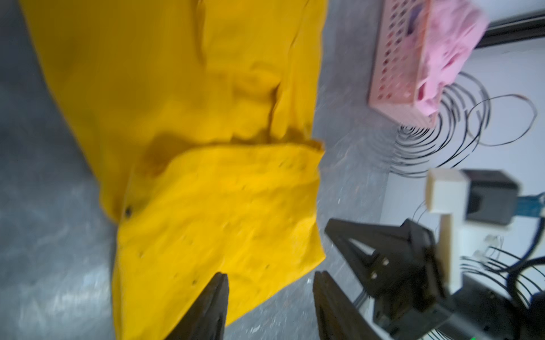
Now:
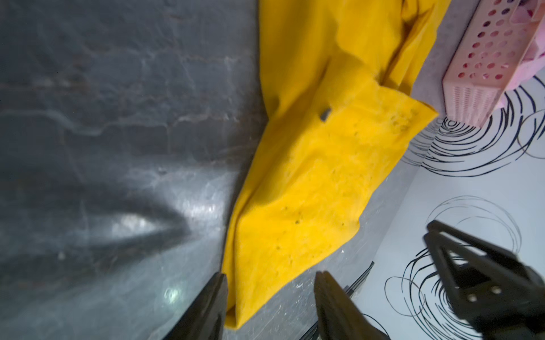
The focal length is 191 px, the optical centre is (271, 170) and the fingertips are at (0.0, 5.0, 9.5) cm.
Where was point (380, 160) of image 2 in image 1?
[293, 196]
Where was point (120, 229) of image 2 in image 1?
out of view
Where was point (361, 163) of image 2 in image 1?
[265, 206]
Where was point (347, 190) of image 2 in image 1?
[258, 233]
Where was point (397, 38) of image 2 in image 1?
[267, 104]
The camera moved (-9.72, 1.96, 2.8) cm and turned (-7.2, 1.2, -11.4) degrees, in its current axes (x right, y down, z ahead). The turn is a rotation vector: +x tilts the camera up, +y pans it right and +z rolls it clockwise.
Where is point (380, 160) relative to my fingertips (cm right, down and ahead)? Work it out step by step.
In image 1: (293, 196)
Lens distortion: small
Corrected for the turn = (293, 196) rotated by (7.2, -1.2, 11.4) degrees = (286, 175)
Parallax in x = 286 - 380 = -94 px
Pixels from centre = 286 - 271 = 15 px
Depth = (focal length × move right - pixels from centre × move ahead) / parallax = (191 × (-9.72) - 15 × 2.8) / (-94) = (-1856.52 - 42) / (-94) = -1898.52 / (-94) = 20.2 cm
Right of the camera = (x - centre x) × depth / focal length = (380 - 271) × 20.2 / 191 = 11.5 cm
Down from the camera = (y - centre y) × depth / focal length = (160 - 170) × 20.2 / 191 = -1.1 cm
From the fingertips = (right, down, depth) - fingertips = (11.5, -1.1, 20.2) - (0.0, 5.0, 9.5) = (11.5, -6.1, 10.7) cm
Between the fingers? no
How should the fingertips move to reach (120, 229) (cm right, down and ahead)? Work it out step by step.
In image 1: out of view, so can't triangulate
Depth ≈ 7.9 cm
Right of the camera = (x - centre x) × depth / focal length = (120 - 271) × 7.9 / 191 = -6.2 cm
Down from the camera = (y - centre y) × depth / focal length = (229 - 170) × 7.9 / 191 = 2.4 cm
From the fingertips = (right, down, depth) - fingertips = (-6.2, 2.4, 7.9) - (0.0, 5.0, 9.5) = (-6.2, -2.6, -1.6) cm
Between the fingers? no
